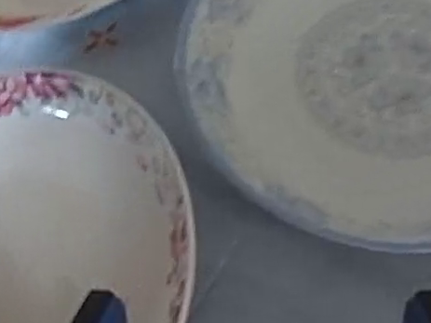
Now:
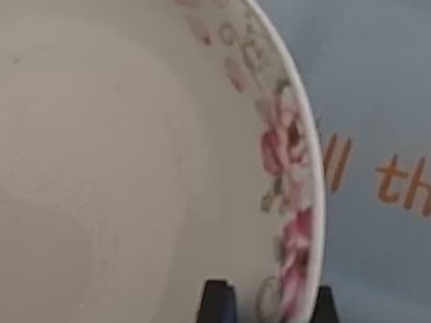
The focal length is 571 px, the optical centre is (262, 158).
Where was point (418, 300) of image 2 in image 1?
out of view
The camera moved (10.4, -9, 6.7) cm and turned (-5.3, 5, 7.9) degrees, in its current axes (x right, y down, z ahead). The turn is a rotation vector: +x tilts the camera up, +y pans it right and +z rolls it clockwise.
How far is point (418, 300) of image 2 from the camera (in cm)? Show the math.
Match in image 1: out of view, so can't triangulate
Depth ≈ 15.1 cm
